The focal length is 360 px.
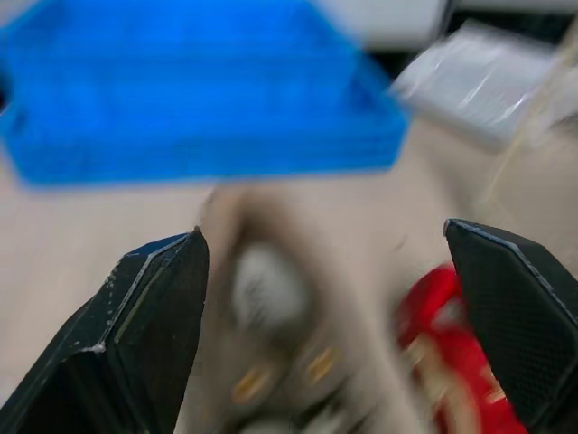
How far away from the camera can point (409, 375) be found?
19.6cm

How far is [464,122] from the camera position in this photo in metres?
0.43

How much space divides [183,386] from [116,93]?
0.26 m

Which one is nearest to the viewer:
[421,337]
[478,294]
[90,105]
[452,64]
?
[478,294]

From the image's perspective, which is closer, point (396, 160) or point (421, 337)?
point (421, 337)

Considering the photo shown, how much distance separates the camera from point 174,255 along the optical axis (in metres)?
0.08

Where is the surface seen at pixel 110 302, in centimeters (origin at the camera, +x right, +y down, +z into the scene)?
(-3.2, 1.6, 6.2)

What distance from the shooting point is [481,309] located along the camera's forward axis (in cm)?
8.4

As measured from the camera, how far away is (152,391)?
62mm

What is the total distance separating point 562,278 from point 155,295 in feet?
0.24

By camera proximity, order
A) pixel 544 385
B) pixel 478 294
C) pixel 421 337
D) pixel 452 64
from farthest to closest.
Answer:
pixel 452 64 > pixel 421 337 > pixel 478 294 > pixel 544 385

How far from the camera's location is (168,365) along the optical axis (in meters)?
0.07

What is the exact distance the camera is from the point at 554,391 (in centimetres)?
6.1

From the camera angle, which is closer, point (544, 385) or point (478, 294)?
point (544, 385)

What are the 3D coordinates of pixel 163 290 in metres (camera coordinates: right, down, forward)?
(-0.025, 0.015, 0.067)

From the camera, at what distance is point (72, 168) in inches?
11.70

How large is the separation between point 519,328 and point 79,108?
31.2 centimetres

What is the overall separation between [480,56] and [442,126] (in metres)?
0.09

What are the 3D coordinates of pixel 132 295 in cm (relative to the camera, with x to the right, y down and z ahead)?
(-2.9, 1.5, 6.4)

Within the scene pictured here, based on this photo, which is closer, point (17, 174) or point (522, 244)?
point (522, 244)

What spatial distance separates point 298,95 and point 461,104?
233mm

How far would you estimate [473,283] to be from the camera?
88mm

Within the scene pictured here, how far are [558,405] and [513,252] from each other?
0.090 feet
